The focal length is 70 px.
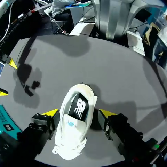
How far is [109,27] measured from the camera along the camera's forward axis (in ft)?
1.480

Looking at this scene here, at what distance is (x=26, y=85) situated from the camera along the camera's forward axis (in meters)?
0.295

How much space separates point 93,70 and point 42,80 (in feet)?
0.739

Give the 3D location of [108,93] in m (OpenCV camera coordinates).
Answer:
(0.090, 0.036, 0.256)

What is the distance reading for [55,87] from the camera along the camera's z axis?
27.8 cm

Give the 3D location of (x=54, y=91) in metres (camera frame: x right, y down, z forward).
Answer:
(-0.113, 0.032, 0.274)

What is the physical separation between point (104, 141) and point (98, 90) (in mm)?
202

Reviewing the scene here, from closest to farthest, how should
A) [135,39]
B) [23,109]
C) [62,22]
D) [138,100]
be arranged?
[138,100] < [23,109] < [135,39] < [62,22]

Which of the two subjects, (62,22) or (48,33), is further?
(48,33)

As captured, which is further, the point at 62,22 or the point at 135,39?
the point at 62,22

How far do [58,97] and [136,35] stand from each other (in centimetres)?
106.5

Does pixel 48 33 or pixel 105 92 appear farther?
pixel 48 33

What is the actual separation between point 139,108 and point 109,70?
0.206 metres

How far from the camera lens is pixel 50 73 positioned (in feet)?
0.975

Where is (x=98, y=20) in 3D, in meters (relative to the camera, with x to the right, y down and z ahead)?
(0.138, -0.574, 0.481)

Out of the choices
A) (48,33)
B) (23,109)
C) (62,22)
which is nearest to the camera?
(23,109)

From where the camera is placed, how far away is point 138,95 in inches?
9.44

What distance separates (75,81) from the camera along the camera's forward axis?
27.7 cm

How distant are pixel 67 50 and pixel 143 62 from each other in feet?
1.291

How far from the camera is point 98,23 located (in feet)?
1.672

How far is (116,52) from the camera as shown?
297 mm

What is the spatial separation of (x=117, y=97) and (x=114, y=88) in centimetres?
3.4

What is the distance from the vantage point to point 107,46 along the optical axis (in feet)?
1.014
